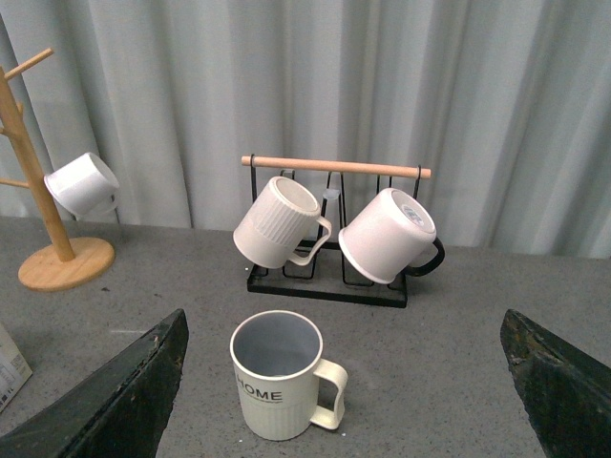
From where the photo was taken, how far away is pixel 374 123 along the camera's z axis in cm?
62.5

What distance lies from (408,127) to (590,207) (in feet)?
1.133

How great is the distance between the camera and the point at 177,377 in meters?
0.092

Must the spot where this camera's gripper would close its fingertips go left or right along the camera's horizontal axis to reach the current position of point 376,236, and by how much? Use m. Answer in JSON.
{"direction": "right", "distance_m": 0.075}

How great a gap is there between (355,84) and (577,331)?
461 mm

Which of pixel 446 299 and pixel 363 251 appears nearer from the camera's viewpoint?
pixel 363 251

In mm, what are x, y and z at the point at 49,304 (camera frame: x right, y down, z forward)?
(-355, 98, 520)

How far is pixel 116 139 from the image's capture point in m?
0.633

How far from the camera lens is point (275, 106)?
59.0cm

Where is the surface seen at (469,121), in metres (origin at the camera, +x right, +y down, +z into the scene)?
(0.255, -0.176, 0.592)

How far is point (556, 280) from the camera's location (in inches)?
23.30

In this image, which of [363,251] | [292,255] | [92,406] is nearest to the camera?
[92,406]

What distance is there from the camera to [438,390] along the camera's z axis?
41.2cm

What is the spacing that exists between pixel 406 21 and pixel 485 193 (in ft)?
0.963

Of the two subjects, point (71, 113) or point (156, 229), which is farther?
point (156, 229)

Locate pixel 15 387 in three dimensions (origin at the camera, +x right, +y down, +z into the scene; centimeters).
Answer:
(-30.8, 16.4, 39.9)

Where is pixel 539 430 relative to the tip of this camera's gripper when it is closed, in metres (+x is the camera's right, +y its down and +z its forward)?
(0.045, 0.022, -0.016)

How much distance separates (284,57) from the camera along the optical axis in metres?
0.563

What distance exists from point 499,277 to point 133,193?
63.4 centimetres

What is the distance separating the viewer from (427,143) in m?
0.617

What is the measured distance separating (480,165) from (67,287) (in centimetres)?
65.7

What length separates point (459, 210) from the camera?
0.660 meters

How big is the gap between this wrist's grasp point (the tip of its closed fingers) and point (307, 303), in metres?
0.439

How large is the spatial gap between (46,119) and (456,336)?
68.8 cm

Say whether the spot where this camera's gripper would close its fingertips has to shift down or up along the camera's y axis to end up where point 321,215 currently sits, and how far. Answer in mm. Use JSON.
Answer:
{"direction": "up", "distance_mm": 48}

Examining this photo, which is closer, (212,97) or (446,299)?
(446,299)

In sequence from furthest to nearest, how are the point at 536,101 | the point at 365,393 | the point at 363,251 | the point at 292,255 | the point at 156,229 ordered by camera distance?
the point at 156,229 > the point at 536,101 > the point at 292,255 > the point at 363,251 > the point at 365,393
